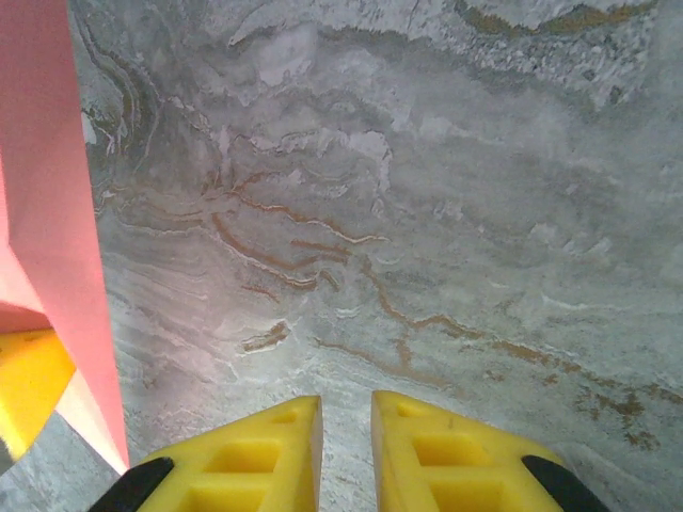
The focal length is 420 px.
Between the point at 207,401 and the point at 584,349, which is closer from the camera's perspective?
the point at 584,349

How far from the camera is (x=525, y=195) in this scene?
0.094 metres

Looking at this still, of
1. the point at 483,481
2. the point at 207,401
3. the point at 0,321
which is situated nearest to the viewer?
the point at 483,481

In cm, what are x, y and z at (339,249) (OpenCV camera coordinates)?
(-0.1, -0.2, 12.4)

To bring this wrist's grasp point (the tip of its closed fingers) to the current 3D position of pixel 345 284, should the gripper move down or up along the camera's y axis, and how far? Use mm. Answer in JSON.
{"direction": "up", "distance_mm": 27}

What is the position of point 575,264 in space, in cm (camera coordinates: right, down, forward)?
(5.0, 0.2, 9.0)

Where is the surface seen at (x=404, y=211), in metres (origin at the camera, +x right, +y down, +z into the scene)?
(0.017, -0.012, 0.111)

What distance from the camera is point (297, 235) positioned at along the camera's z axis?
0.133 meters

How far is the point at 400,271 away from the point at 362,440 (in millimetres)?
54

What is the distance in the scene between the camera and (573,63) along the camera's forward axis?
8.7cm

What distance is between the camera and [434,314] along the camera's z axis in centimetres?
10.9

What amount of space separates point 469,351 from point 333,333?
0.137ft

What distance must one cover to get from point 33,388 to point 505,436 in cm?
14.3

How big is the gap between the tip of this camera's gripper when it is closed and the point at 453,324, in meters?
0.035

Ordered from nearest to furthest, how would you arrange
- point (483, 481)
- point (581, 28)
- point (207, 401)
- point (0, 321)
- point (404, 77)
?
1. point (483, 481)
2. point (581, 28)
3. point (404, 77)
4. point (0, 321)
5. point (207, 401)

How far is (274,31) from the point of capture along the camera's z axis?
0.432ft

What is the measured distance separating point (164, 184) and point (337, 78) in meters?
0.091

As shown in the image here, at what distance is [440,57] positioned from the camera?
0.103 meters

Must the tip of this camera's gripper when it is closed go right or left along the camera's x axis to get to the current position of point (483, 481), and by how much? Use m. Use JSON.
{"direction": "right", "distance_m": 0.019}

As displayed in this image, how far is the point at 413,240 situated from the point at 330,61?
0.058m

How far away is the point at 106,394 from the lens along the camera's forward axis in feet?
0.504

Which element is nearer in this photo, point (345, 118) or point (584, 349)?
point (584, 349)

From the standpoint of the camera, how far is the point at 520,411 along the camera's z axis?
0.099m

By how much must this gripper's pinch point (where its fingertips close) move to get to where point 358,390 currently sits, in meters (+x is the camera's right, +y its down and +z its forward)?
(0.003, 0.005, 0.031)

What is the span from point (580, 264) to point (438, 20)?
67 mm

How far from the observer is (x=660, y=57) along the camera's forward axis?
0.259ft

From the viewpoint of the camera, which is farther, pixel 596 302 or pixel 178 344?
pixel 178 344
